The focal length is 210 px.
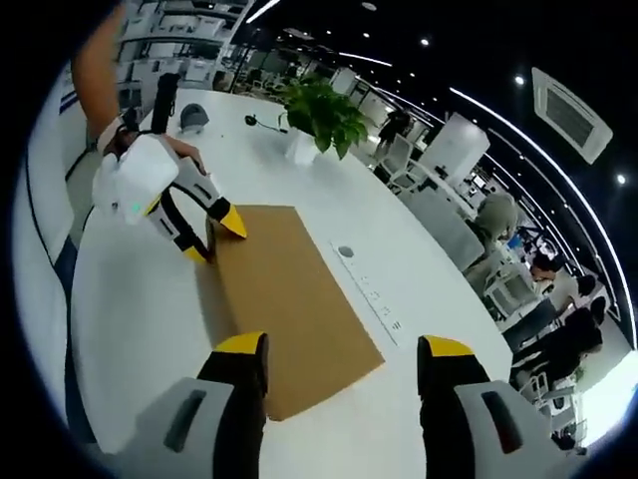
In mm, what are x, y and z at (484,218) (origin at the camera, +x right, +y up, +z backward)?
(1855, 297, -2072)

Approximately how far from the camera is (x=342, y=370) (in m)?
0.196

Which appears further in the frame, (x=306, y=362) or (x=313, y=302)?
(x=313, y=302)

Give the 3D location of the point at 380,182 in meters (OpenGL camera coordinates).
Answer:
(0.254, 0.325, -1.085)

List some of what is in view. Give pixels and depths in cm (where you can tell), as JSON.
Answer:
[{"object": "potted plant", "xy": [321, 118], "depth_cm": 59.5}, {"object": "shoe box", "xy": [289, 299], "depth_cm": 23.2}, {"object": "white table", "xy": [130, 329]}]

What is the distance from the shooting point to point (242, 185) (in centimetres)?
49.1

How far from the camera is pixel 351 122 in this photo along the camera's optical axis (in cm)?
62.0

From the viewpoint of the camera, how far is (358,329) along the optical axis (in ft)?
0.813

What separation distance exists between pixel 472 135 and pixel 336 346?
6042mm

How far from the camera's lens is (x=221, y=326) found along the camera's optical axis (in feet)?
0.809

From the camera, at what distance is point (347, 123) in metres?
0.614

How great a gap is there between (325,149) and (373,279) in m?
0.461

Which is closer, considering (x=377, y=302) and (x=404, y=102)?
(x=377, y=302)

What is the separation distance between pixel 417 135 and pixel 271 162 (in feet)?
19.448

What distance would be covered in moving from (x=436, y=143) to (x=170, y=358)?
6187mm

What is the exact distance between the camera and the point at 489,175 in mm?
4779

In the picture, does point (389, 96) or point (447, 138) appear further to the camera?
point (389, 96)

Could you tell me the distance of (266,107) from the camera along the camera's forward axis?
1244 millimetres
